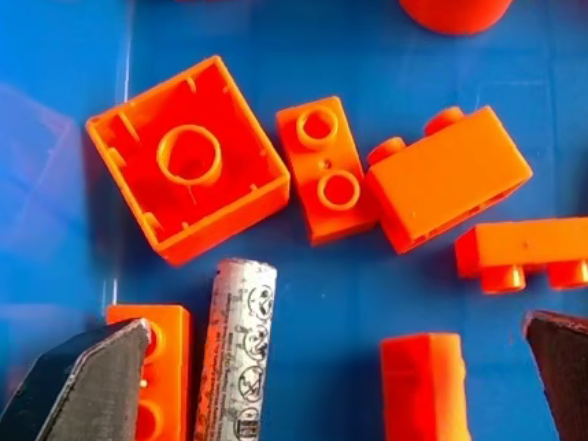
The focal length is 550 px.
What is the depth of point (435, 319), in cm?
12.6
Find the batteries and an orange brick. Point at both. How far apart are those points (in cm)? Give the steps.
Batteries: pixel (233, 370), depth: about 11.3 cm
Orange brick: pixel (151, 381), depth: about 10.8 cm
Difference across the image: about 1.6 cm
Depth difference = 11.3 - 10.8 = 0.5 cm
Distance = sqrt(difference across the image^2 + depth difference^2) = sqrt(1.6^2 + 0.5^2) = 1.7 cm
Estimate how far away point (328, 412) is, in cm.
12.4
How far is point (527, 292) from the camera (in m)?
0.127
